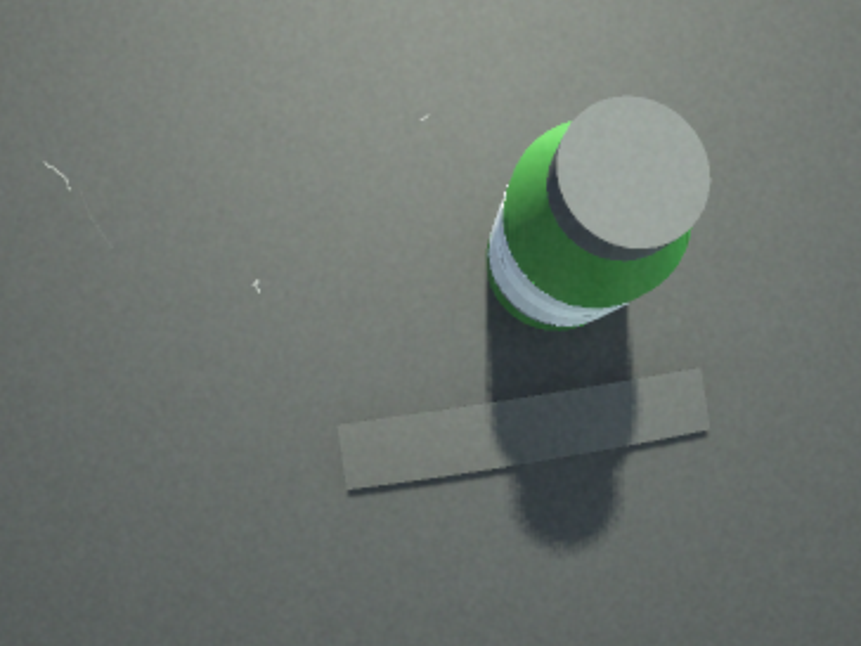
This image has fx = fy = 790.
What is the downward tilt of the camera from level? 84 deg
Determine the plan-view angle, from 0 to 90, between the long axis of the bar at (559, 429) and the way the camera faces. 82 deg
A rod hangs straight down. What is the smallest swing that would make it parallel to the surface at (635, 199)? 90 deg
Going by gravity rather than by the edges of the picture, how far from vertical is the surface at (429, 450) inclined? 90 deg
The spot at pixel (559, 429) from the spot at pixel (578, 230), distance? 4 inches
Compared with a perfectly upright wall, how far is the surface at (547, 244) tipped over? 23 deg
